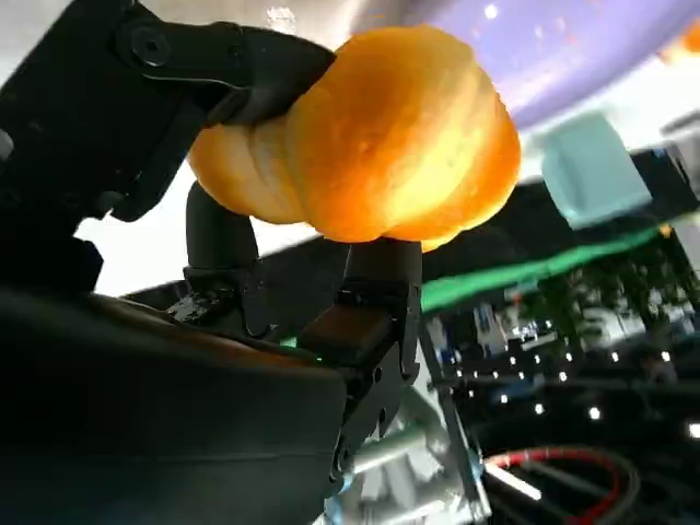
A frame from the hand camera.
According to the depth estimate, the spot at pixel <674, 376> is 369 centimeters from the camera.
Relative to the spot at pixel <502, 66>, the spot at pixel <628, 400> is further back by 366 centimeters.
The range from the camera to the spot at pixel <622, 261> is 342 centimeters.
